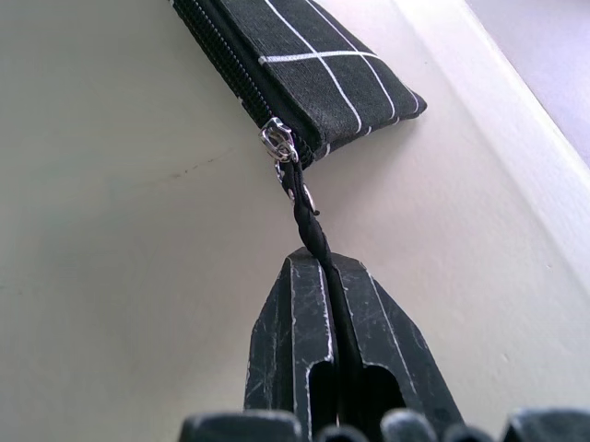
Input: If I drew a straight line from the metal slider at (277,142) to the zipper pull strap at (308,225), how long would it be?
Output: Just about 2.6 centimetres.
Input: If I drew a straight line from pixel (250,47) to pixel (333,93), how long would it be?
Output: Just about 2.9 centimetres.
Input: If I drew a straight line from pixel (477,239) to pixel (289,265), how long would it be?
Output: Just about 10.7 centimetres.
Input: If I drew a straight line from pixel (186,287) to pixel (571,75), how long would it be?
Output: Just about 22.5 centimetres.
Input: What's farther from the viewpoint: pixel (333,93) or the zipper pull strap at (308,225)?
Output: Pixel (333,93) is deeper.
